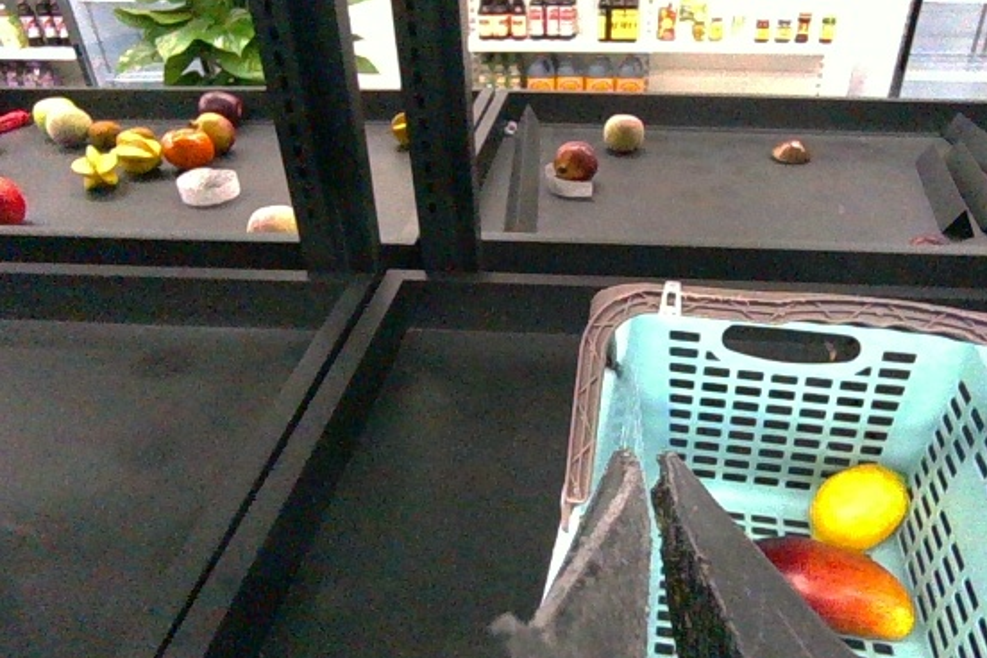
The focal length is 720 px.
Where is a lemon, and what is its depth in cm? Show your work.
Pixel: (859, 506)
Endpoints: (810, 506), (909, 506)
Size in pixels = 909 - 810 = 99 px
True size ≈ 7.5 cm
Depth = focal length * true size / size in pixels = 720 * 7.5 / 99 = 54.5 cm
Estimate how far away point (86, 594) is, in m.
0.561
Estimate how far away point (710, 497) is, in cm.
9.0
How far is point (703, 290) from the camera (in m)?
0.373
